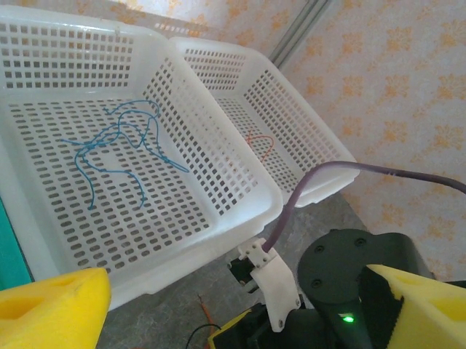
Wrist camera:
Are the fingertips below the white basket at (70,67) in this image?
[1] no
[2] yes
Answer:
[2] yes
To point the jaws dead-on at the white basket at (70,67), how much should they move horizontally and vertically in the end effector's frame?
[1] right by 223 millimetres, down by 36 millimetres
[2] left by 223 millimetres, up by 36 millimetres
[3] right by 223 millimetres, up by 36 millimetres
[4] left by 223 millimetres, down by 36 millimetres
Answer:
[2] left by 223 millimetres, up by 36 millimetres
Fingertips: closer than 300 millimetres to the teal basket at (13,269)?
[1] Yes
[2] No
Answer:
[1] Yes
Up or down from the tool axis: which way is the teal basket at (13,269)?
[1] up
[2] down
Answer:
[2] down
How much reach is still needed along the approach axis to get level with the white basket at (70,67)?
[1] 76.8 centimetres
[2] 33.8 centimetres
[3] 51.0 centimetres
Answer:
[2] 33.8 centimetres
